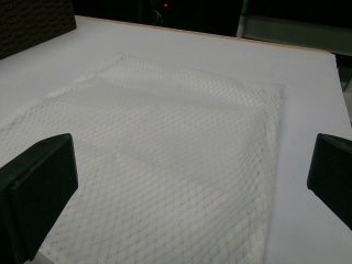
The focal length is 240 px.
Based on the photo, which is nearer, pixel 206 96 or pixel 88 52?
pixel 206 96

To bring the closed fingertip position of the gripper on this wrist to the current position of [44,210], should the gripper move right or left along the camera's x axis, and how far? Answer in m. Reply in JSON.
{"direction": "left", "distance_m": 0.045}

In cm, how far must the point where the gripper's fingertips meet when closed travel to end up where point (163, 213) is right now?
9.0

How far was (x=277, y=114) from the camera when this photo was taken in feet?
0.913

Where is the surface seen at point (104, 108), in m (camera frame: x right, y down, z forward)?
(-0.085, -0.028, 0.284)

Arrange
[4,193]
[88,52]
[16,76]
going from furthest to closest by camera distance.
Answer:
1. [88,52]
2. [16,76]
3. [4,193]

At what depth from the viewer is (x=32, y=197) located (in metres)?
0.063

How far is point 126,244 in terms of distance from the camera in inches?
6.46

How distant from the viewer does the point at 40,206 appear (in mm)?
67

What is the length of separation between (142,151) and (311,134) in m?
0.177

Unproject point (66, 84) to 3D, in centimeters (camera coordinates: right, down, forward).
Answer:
(-15.4, -6.7, 33.2)

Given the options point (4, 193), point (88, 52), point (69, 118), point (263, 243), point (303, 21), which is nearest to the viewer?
point (4, 193)

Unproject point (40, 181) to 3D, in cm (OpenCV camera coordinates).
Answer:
(-3.9, 1.4, 6.7)

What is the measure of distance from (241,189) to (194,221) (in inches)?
2.00

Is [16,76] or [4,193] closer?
[4,193]

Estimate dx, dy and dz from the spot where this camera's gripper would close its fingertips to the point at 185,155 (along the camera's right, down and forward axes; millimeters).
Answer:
(3, 16, 118)

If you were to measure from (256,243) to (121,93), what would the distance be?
9.03 inches

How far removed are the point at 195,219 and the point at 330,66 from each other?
13.59 inches

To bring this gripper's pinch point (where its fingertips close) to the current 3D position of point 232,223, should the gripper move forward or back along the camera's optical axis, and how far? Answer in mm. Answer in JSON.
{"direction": "forward", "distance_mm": 63}

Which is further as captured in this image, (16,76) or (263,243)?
(16,76)

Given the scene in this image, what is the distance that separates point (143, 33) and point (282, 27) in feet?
4.237

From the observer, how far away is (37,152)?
7.6 centimetres

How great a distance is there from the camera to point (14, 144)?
236 millimetres

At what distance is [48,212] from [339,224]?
0.198 metres

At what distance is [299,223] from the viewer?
180mm

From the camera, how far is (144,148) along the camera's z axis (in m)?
0.235

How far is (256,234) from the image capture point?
0.559 ft
